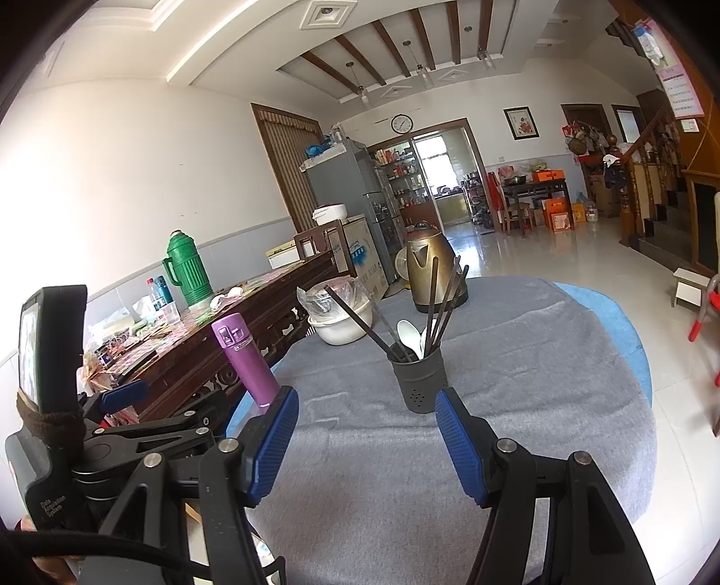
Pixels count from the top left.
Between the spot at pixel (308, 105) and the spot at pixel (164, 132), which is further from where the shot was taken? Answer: spot at pixel (308, 105)
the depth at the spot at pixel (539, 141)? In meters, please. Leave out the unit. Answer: 3.10
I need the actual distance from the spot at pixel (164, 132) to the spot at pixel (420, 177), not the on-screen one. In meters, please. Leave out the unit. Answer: 3.96
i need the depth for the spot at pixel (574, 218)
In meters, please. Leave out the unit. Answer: 3.08
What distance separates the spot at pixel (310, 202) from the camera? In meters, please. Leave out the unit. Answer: 2.96
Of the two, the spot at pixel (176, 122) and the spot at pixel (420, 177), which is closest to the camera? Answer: spot at pixel (176, 122)
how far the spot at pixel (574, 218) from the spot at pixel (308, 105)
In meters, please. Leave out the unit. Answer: 4.19
